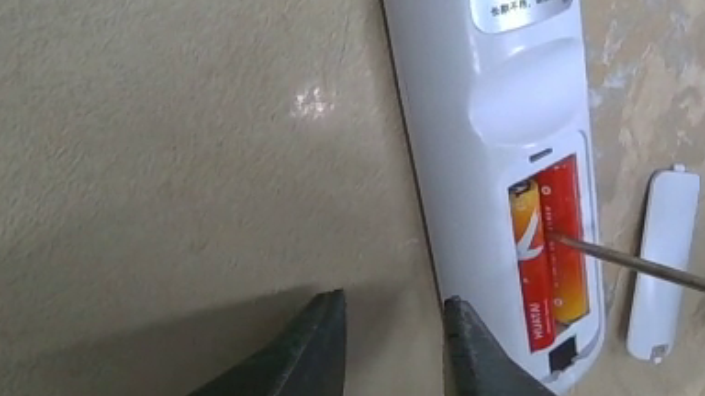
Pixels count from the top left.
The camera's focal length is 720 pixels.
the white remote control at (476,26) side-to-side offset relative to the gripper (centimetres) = 1.7 right
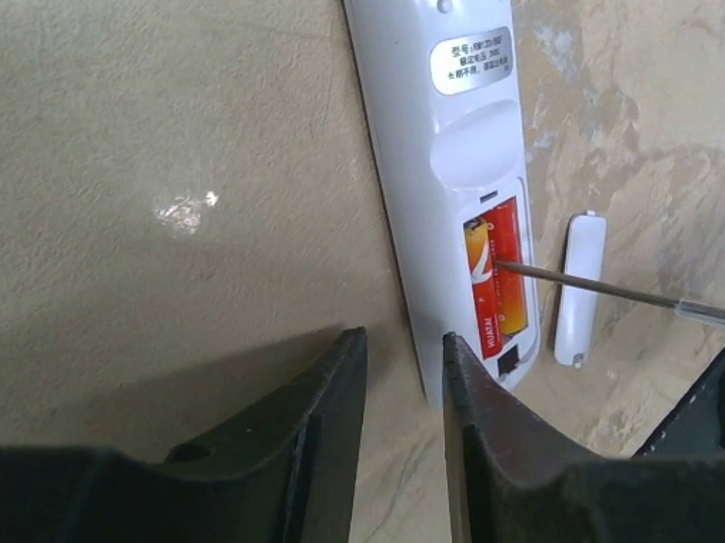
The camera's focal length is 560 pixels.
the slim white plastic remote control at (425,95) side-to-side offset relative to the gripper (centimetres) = 0.6 right
